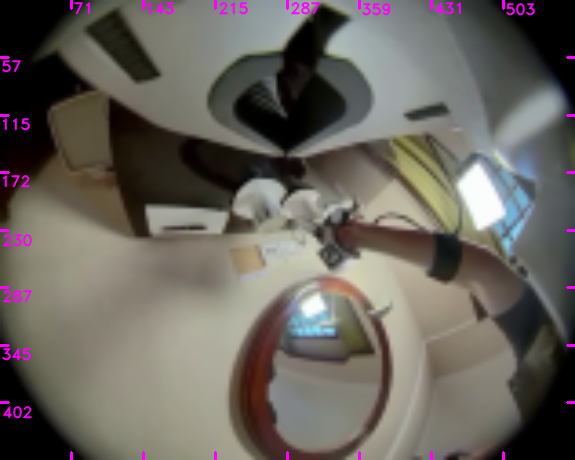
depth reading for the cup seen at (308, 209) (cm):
41.1
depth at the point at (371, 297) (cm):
71.8
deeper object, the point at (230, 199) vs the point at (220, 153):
point at (230, 199)
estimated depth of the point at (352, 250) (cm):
30.5
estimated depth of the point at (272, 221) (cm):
32.2
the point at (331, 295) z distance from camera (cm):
54.0
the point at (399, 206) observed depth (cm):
107.5
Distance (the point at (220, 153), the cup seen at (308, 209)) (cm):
28.3
